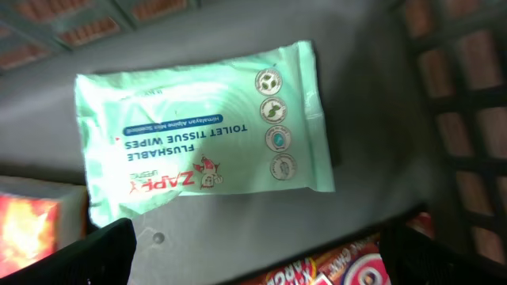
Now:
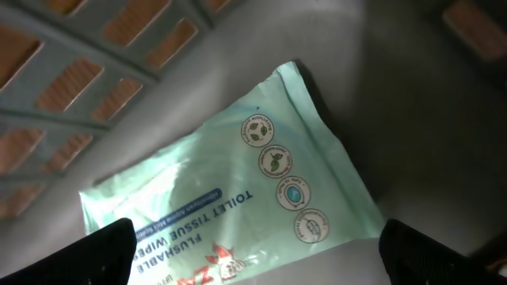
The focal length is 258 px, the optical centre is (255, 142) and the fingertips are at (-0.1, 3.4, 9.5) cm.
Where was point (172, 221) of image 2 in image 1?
[172, 127]
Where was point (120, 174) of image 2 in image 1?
[131, 73]
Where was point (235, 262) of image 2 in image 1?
[216, 175]
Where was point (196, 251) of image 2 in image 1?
[186, 157]
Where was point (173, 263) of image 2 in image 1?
[163, 161]
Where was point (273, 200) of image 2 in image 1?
[262, 139]
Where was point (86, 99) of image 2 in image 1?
out of view
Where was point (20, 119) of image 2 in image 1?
out of view
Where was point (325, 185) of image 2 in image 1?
[302, 141]
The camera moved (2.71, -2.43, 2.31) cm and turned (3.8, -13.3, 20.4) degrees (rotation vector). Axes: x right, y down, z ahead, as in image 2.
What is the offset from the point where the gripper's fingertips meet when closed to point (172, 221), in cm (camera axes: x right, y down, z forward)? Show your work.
Same point in image 1: (172, 127)
Lens distortion: small
Corrected for the turn = (172, 127) rotated by (-3.8, 13.3, -20.4) degrees = (236, 162)
Disparity in x = 236 − 172 = 64 px
Pixels from centre = 236 − 255 = -19 px
Depth = (focal length × move right − pixels from centre × move ahead) / disparity = (258 × 2.71 − (-19) × 2.31) / 64 = (699.18 − (-43.89)) / 64 = 743.07 / 64 = 11.6 cm
Right of the camera = (x − centre x) × depth / focal length = (172 − 255) × 11.6 / 258 = -3.7 cm
Down from the camera = (y − centre y) × depth / focal length = (221 − 142) × 11.6 / 258 = 3.6 cm
Offset = (right, down, depth) − fingertips = (-3.7, 3.6, 11.6) − (-0.1, 3.4, 9.5) = (-3.6, 0.2, 2.1) cm
Between the fingers? no
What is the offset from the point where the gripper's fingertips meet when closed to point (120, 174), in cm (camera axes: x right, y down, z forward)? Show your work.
Same point in image 1: (131, 73)
Lens distortion: small
Corrected for the turn = (131, 73) rotated by (-3.8, 13.3, -20.4) degrees = (187, 129)
Disparity in x = 187 − 120 = 67 px
Pixels from centre = 187 − 255 = -68 px
Depth = (focal length × move right − pixels from centre × move ahead) / disparity = (258 × 2.71 − (-68) × 2.31) / 67 = (699.18 − (-157.08)) / 67 = 856.26 / 67 = 12.8 cm
Right of the camera = (x − centre x) × depth / focal length = (120 − 255) × 12.8 / 258 = -6.7 cm
Down from the camera = (y − centre y) × depth / focal length = (174 − 142) × 12.8 / 258 = 1.6 cm
Offset = (right, down, depth) − fingertips = (-6.7, 1.6, 12.8) − (-0.1, 3.4, 9.5) = (-6.6, -1.8, 3.3) cm
Between the fingers? no
